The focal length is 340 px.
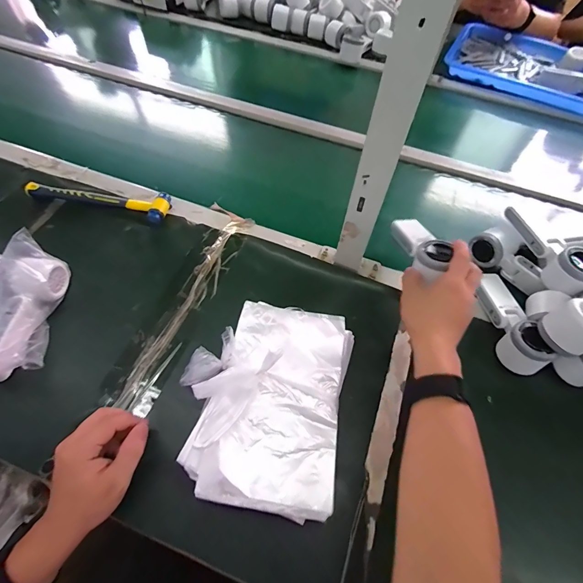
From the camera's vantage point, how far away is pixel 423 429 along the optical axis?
14.06 inches

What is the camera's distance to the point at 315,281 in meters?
0.519

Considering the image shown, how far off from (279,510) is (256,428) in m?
0.080

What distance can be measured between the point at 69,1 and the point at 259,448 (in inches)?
59.46

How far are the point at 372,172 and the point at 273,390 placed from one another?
0.275 meters

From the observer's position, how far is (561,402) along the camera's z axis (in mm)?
468

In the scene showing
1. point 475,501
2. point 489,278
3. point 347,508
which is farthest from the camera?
point 489,278

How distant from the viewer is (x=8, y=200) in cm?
59.0

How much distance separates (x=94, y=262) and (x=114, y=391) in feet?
0.698

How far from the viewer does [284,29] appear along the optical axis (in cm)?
98.7

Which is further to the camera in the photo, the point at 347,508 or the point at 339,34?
the point at 339,34

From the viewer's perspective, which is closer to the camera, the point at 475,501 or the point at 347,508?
the point at 475,501

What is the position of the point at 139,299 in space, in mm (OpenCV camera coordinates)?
(-223, 11, 505)

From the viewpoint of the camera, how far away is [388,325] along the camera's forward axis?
1.641ft

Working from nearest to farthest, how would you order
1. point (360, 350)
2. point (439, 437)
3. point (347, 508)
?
point (439, 437)
point (347, 508)
point (360, 350)

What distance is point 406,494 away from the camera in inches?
12.61

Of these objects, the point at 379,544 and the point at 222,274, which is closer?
the point at 379,544

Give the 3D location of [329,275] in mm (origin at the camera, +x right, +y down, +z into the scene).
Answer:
(58, -25, 526)

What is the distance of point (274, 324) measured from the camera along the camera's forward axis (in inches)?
16.93

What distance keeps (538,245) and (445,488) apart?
40.0cm

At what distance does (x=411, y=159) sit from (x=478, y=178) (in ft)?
0.461

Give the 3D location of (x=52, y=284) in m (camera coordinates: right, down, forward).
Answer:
(-0.330, -0.009, 0.473)

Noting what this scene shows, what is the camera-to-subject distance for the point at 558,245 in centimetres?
50.8
